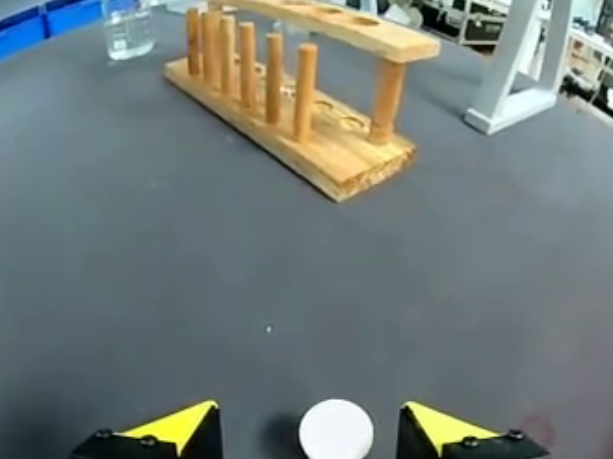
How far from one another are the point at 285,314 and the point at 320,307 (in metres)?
0.02

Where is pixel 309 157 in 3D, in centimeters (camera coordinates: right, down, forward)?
(0.2, -4.2, 22.2)

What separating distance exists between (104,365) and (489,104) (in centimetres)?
31.2

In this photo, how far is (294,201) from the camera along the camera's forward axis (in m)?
0.22

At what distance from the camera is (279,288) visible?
172 mm

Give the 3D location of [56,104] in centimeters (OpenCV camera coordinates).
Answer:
(-24.7, -13.0, 32.0)

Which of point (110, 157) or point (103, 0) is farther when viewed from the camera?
point (103, 0)

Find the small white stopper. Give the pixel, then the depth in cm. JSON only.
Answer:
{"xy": [337, 435], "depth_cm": 10.2}

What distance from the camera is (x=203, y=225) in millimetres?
200

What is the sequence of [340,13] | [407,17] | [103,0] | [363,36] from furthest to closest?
[407,17], [103,0], [340,13], [363,36]

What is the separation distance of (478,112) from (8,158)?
38.9cm

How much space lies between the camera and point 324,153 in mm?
225

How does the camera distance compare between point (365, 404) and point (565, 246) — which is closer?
point (365, 404)

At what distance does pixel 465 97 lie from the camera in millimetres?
342

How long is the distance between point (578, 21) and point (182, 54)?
202.7 cm

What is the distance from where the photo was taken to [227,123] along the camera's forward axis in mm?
278

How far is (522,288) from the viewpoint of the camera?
17.6 cm

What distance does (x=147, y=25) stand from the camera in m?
0.40
